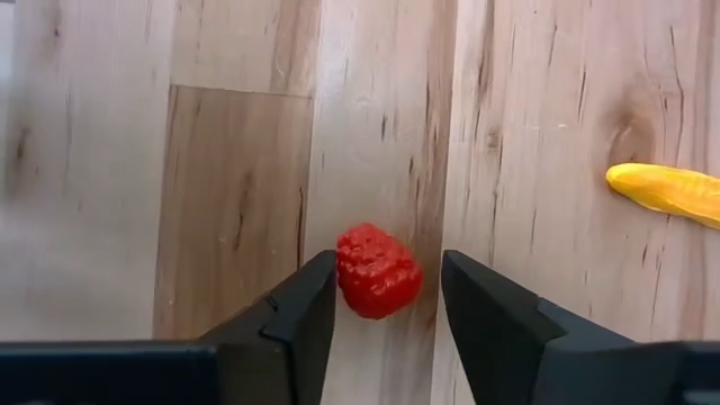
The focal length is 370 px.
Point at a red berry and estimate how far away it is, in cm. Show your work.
Pixel: (378, 270)
Edges: (354, 227), (396, 311)
Size in the image = √((396 - 354)² + (311 - 227)²) = 94 px
True size ≈ 2.8 cm
Depth = focal length · true size / size in the image = 370 · 2.8 / 94 = 11.0 cm
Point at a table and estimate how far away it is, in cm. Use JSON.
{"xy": [235, 134], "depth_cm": 11.4}
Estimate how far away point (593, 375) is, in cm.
4.8
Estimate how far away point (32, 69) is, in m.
0.107
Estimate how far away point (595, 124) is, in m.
0.125
